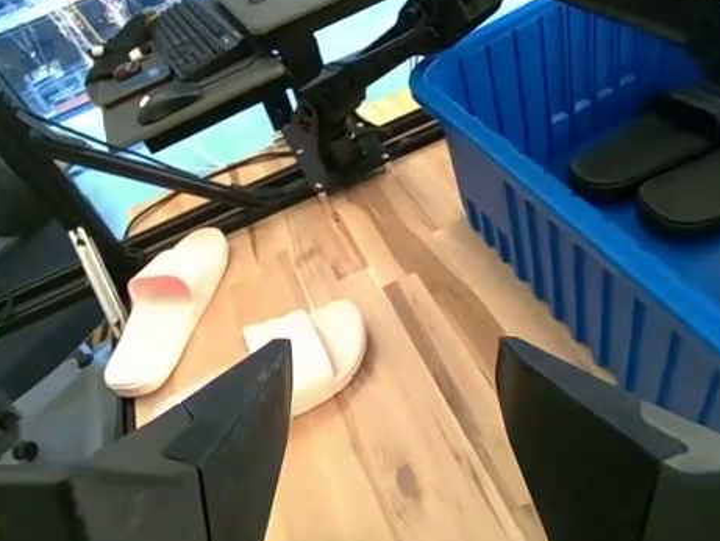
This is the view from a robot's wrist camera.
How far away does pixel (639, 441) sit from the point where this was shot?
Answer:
About 0.063 metres.
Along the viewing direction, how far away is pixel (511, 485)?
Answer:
About 0.422 metres.
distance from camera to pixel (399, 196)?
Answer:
About 0.706 metres.
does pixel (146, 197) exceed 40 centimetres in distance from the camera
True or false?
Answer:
True.
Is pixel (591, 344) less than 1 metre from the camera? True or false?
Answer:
True.
